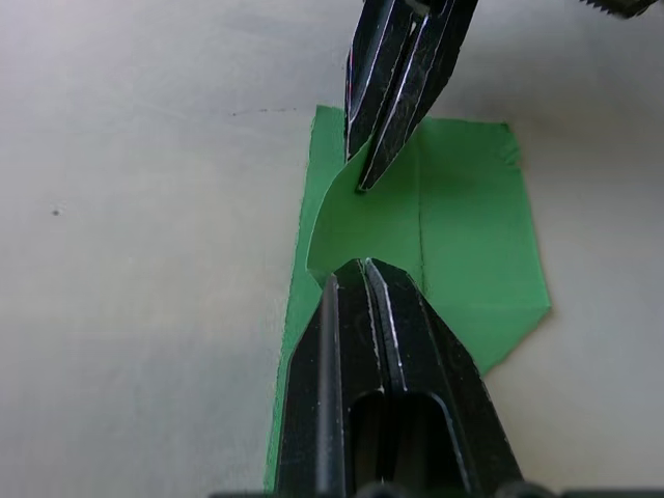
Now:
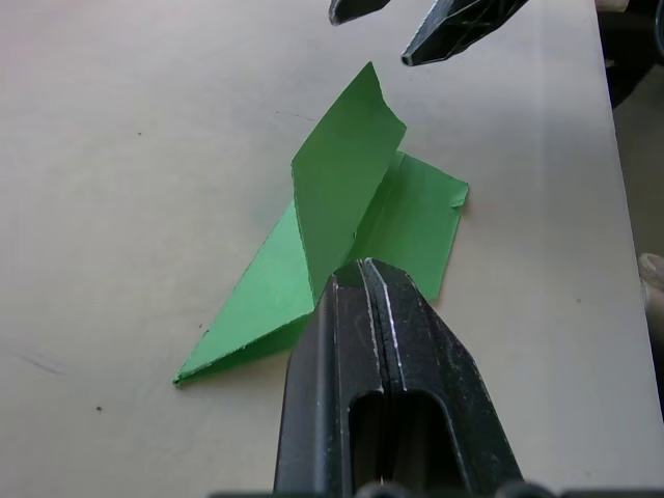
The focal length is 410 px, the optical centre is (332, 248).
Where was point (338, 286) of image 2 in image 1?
on the gripper
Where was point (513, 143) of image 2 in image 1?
[548, 53]
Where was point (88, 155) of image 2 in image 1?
out of view
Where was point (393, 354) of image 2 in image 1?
on the gripper
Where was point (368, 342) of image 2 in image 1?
on the gripper
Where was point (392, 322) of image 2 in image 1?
on the gripper
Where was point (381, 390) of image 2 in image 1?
on the gripper
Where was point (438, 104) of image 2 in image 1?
hidden
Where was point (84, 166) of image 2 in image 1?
out of view
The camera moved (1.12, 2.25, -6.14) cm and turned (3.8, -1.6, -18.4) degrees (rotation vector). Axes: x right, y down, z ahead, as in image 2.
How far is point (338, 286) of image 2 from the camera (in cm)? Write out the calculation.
Same point in image 1: it moves with the camera, so can't triangulate
Estimated depth: about 7.6 cm
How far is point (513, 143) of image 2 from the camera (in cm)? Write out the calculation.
Same point in image 1: (548, 53)
Lens distortion: small
Corrected for the turn = (548, 53) rotated by (-3.8, 1.6, 18.4) degrees = (604, 160)
Shift in x = 604 - 513 = 91 px
Pixels from centre = 604 - 332 = 272 px
Depth = (focal length * move right - pixels from centre * move ahead) / shift = (410 * 1.12 - 272 * (-6.14)) / 91 = (459.2 - (-1670.08)) / 91 = 2129.28 / 91 = 23.4 cm
